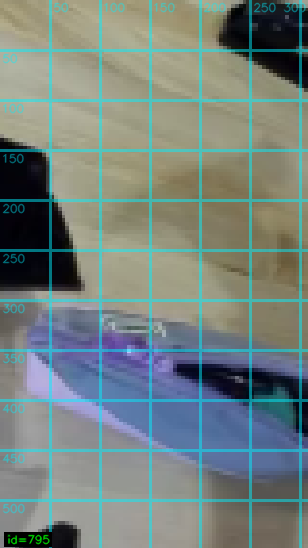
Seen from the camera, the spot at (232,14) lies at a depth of 18.0 in.
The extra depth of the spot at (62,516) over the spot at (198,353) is 1.8 in.
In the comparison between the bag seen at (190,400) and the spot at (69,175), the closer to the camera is the bag seen at (190,400).
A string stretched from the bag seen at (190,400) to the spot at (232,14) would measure 13.3 in.
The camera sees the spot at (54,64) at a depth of 16.1 in.
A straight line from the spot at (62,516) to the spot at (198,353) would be 6.1 in long.
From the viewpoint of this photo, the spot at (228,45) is 18.4 in away.
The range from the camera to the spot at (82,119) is 16.0 in.
